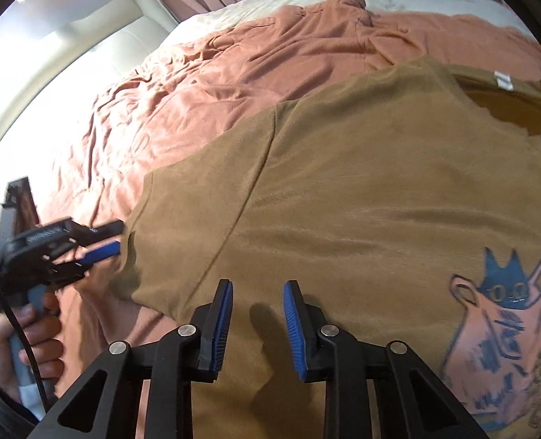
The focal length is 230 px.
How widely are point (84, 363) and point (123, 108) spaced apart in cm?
57.1

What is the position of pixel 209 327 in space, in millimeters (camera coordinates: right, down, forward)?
(-22, 40, 81)

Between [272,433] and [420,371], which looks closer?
[420,371]

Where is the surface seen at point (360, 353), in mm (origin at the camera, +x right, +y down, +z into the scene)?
(29, 42, 64)

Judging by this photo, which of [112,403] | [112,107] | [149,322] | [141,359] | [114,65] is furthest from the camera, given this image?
[114,65]

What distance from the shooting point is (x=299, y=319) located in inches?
3.43

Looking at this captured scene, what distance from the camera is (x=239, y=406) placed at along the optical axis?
13.9 cm

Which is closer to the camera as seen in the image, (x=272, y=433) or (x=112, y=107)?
(x=272, y=433)

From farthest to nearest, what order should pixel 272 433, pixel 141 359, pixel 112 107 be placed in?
1. pixel 112 107
2. pixel 272 433
3. pixel 141 359

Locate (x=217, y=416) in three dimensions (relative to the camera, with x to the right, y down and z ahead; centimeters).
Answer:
(-3.9, 15.3, 13.9)

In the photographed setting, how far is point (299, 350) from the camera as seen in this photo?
7.6 centimetres

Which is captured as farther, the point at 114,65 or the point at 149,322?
the point at 114,65

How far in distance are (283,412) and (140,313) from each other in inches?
7.13

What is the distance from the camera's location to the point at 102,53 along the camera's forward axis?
73.6 centimetres

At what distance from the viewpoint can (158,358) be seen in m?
0.060

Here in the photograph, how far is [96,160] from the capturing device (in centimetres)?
44.3

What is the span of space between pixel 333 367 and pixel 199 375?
4.2 cm

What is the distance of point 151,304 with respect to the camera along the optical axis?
8.39 inches

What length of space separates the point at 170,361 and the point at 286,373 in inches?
4.46

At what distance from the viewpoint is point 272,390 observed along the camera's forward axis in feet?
0.457

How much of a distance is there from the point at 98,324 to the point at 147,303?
0.107 meters

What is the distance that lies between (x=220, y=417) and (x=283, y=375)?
0.214ft

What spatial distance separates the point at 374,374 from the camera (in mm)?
62
